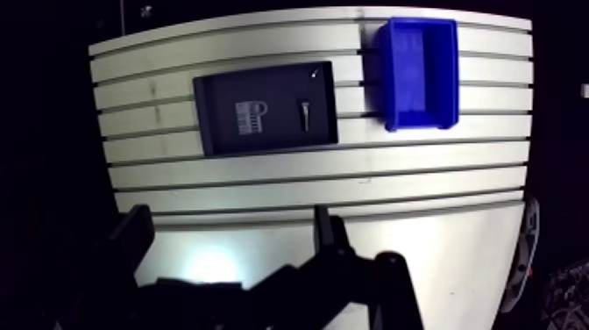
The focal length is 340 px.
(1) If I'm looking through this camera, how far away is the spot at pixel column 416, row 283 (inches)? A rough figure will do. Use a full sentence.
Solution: The camera sees the spot at pixel column 416, row 283 at a depth of 24 in.
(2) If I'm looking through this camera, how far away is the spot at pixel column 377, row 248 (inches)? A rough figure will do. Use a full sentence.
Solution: The camera sees the spot at pixel column 377, row 248 at a depth of 23 in.
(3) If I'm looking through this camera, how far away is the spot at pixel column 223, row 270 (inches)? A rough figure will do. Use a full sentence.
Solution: The camera sees the spot at pixel column 223, row 270 at a depth of 24 in.
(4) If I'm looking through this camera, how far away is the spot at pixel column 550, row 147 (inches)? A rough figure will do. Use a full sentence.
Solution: The camera sees the spot at pixel column 550, row 147 at a depth of 58 in.
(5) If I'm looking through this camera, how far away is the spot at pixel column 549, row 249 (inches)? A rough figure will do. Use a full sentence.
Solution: The camera sees the spot at pixel column 549, row 249 at a depth of 66 in.
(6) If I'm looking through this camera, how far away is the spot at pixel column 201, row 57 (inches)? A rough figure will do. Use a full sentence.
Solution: The camera sees the spot at pixel column 201, row 57 at a depth of 19 in.
